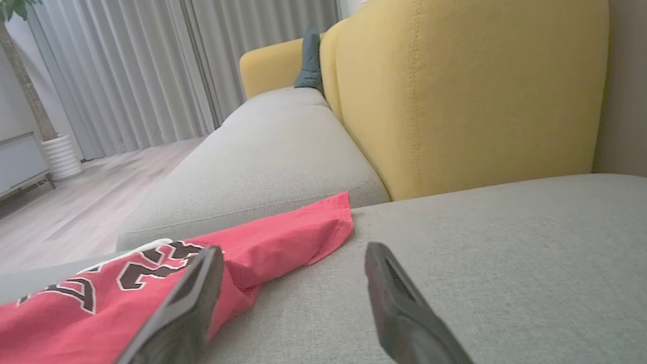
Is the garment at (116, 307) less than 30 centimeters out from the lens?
yep
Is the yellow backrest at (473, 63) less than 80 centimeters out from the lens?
yep
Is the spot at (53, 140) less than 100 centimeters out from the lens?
nope
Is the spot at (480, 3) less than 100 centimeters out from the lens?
yep
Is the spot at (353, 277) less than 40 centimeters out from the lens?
yep
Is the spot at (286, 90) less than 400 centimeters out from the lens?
yep
